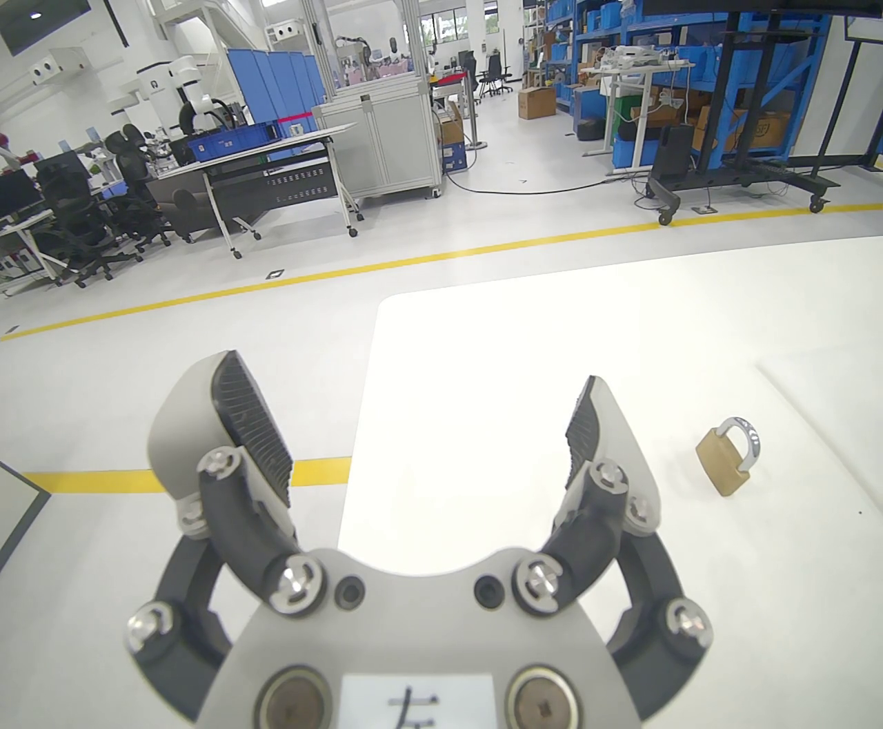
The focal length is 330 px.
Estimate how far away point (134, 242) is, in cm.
350.5
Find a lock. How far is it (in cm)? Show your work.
Pixel: (728, 458)
Edges: (714, 427), (748, 478)
Size in pixels = √((748 - 714)² + (478 - 427)²) = 61 px
True size ≈ 4.2 cm
Distance = focal length × true size / size in pixels = 330 × 4.2 / 61 = 22.7 cm
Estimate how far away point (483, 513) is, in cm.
27.5
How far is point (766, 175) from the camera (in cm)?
189.4
